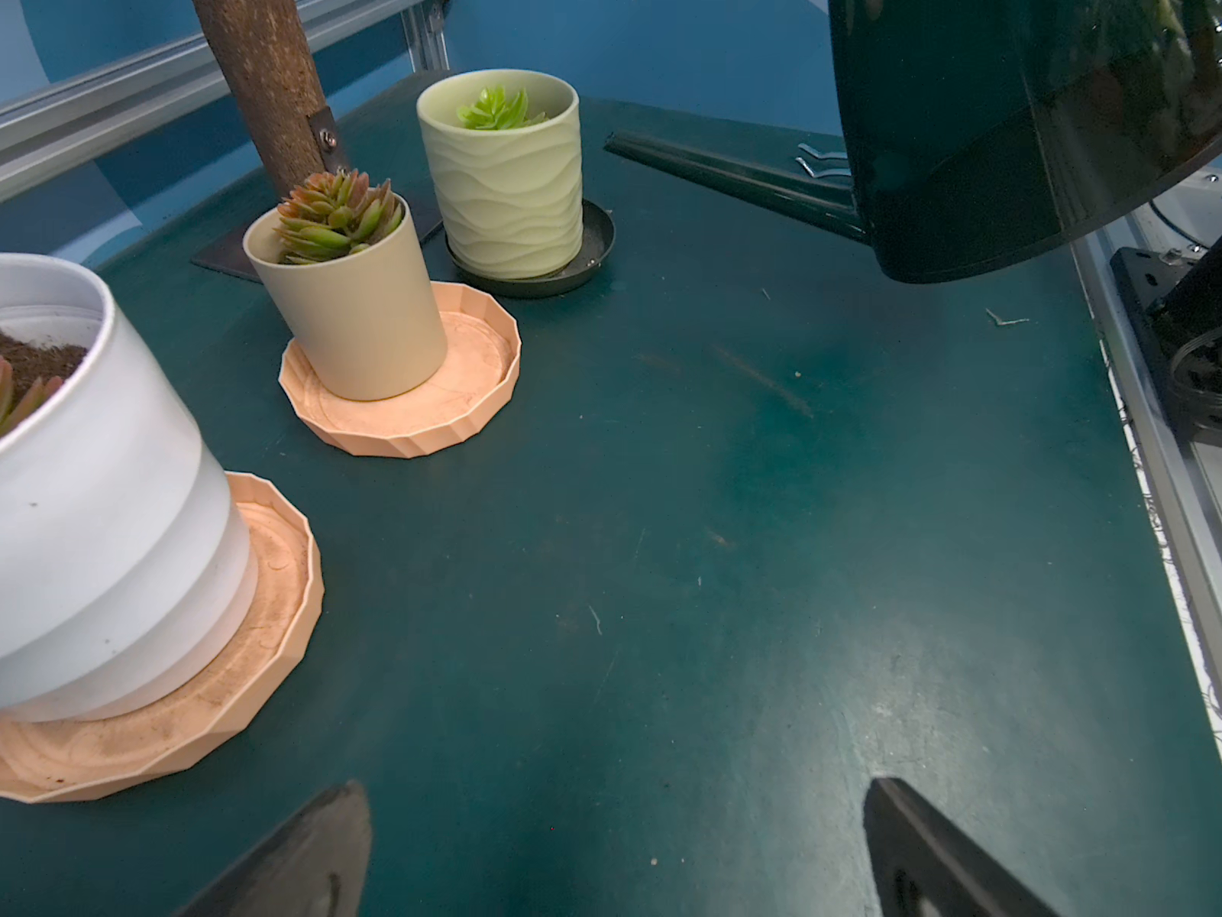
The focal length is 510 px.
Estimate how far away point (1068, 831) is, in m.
0.193
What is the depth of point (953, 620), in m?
0.240
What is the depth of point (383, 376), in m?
0.294
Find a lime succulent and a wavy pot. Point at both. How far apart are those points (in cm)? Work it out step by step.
Lime succulent: pixel (497, 111), depth ≈ 35.2 cm
Wavy pot: pixel (509, 198), depth ≈ 33.3 cm
Gap in the image plane ≈ 6.7 cm
Depth gap = 35.2 - 33.3 = 1.9 cm
Distance = √(gap in the image plane² + depth gap²) = √(6.7² + 1.9²) = 7.0 cm
